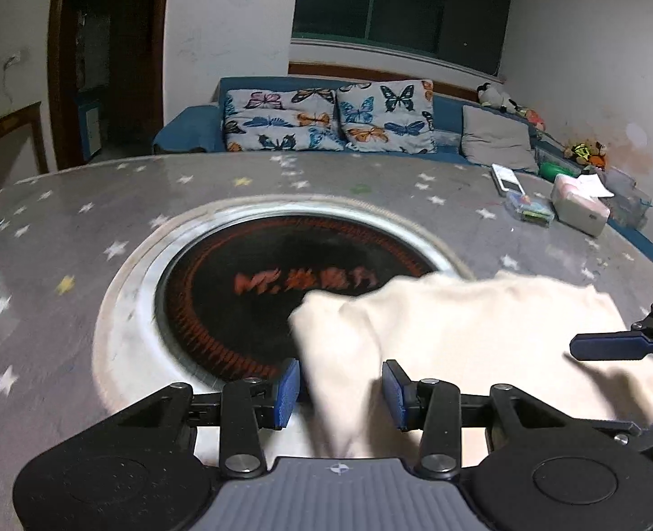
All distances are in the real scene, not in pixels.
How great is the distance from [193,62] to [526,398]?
85.13 inches

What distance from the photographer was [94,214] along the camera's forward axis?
324 mm

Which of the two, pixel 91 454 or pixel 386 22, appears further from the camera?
pixel 386 22

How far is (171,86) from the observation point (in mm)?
1677

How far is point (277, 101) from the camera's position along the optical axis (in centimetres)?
167.4

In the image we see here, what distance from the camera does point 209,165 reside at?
46.1 cm

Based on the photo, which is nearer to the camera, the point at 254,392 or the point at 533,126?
the point at 254,392

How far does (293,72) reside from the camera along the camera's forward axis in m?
1.884

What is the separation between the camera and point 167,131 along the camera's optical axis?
3.843 ft

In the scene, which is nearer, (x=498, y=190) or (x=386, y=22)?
(x=498, y=190)

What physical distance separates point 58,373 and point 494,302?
0.986 feet

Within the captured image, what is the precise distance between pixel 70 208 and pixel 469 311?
454 millimetres

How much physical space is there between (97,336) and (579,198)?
23.94 inches

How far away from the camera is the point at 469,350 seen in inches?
7.11

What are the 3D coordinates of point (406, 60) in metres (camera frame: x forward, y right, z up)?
(2.217, 0.595, 1.599)

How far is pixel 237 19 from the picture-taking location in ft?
5.045

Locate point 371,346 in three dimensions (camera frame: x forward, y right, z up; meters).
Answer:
(0.178, 0.024, -0.044)
